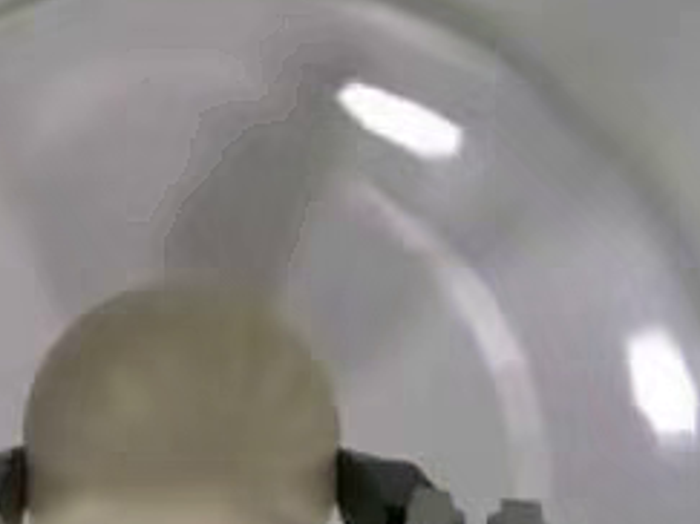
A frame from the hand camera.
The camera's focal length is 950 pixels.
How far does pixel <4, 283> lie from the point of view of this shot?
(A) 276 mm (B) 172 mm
(A)

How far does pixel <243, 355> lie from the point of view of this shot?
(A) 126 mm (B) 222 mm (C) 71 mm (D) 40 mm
(B)

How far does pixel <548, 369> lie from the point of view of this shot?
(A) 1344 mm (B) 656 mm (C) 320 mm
(C)

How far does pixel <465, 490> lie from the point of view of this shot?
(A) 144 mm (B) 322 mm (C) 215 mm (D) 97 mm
(B)

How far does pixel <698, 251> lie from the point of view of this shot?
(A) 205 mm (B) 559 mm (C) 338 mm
(C)

